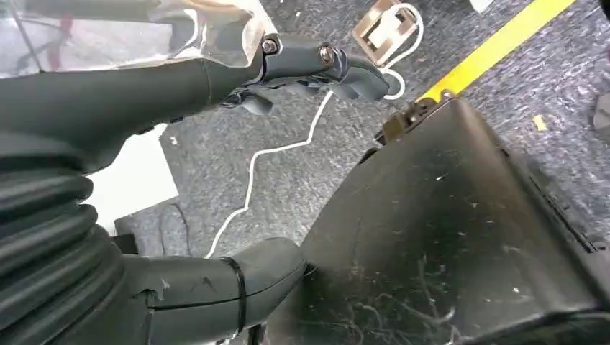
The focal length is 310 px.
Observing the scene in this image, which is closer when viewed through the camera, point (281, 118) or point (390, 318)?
point (390, 318)

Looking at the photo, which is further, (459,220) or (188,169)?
(188,169)

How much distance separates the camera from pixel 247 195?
87.6 cm

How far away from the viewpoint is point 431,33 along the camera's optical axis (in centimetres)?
53.0

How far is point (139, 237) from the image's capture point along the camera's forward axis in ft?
4.46

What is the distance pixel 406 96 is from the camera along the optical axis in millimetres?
564

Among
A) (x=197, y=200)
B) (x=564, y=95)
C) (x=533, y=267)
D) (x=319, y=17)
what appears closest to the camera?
(x=533, y=267)

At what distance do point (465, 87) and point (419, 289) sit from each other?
526 mm

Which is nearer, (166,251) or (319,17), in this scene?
(319,17)

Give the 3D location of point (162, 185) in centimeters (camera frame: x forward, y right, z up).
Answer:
(121.1, -55.1, -4.3)

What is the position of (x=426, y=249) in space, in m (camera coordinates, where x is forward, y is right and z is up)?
(0.064, 0.025, -0.015)

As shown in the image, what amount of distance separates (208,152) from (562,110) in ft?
2.85

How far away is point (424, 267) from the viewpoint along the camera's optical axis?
0.06 m

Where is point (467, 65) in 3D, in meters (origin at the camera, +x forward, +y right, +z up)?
(0.496, 0.261, 0.176)

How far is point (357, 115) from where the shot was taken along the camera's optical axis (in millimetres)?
634

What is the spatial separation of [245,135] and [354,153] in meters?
0.35

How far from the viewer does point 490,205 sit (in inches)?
2.38

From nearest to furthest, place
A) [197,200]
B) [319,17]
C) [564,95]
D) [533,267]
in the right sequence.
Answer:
1. [533,267]
2. [564,95]
3. [319,17]
4. [197,200]

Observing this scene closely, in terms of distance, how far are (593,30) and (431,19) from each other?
21.8cm

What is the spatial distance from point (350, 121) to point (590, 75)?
0.37 metres

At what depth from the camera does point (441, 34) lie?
520mm

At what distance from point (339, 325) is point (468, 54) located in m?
0.54

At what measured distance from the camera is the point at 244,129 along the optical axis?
2.859 ft
